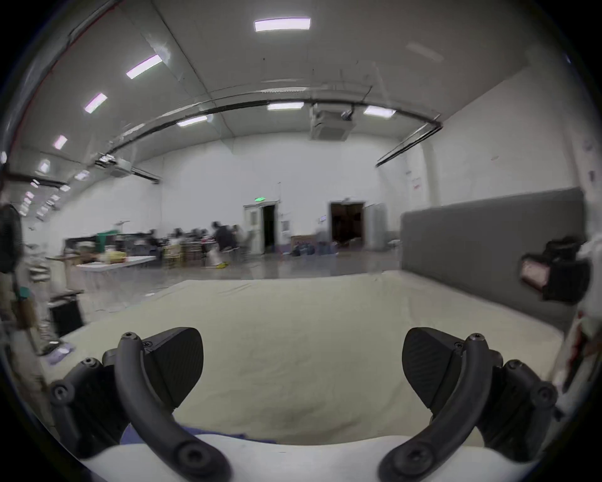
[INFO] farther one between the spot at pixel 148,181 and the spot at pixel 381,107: The spot at pixel 148,181
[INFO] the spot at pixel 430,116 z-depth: 15.2 feet
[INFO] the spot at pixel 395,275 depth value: 4.4 feet
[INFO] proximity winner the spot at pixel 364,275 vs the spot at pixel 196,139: The spot at pixel 364,275
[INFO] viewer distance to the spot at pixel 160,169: 21.8 feet
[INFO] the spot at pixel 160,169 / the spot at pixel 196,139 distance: 8.4 feet
